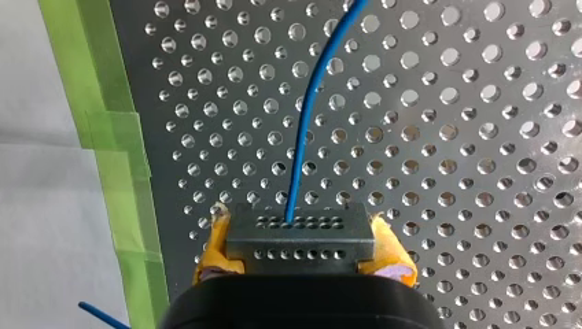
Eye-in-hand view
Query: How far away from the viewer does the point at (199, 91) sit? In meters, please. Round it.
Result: 0.26
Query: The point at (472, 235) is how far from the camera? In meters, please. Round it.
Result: 0.25
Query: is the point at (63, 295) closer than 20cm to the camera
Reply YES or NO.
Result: NO
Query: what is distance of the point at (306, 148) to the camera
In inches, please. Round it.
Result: 10
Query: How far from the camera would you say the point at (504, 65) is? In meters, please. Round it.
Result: 0.21
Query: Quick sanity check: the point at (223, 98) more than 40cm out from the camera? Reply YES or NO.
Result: NO
